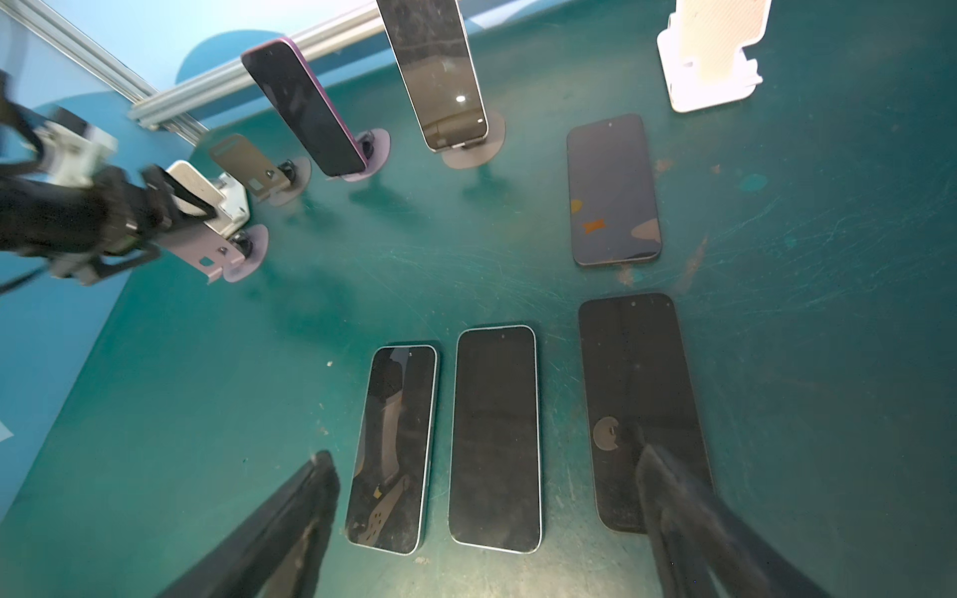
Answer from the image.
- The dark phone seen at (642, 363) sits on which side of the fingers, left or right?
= right
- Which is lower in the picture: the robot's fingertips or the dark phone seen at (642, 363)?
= the robot's fingertips
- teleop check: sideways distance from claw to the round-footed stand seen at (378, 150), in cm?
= left by 13.8
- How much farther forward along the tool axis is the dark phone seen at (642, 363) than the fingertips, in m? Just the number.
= 0.127
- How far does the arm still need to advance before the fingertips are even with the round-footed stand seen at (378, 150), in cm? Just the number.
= 42.7
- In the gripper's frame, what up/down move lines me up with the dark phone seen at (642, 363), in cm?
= down by 7.4
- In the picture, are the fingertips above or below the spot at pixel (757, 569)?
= above
